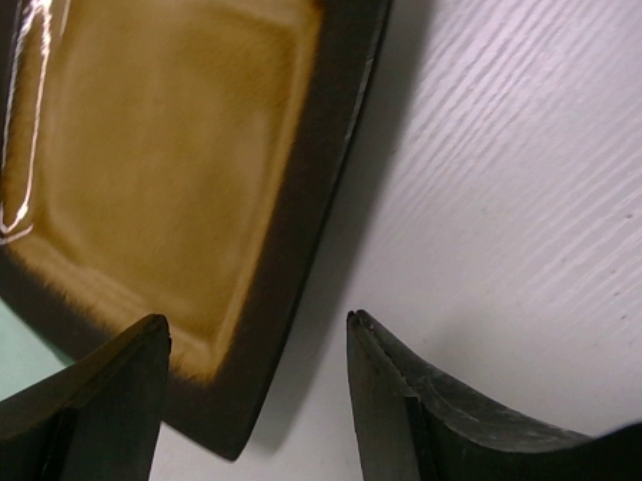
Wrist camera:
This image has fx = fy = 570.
Q: Please say whether the dark square plate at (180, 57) lies to the right of the robot's hand.
A: no
Q: Along the approach direction, how far must the gripper still advance to reach the dark square plate? A rough figure will do. Tell me briefly.
A: Something like 12 centimeters.
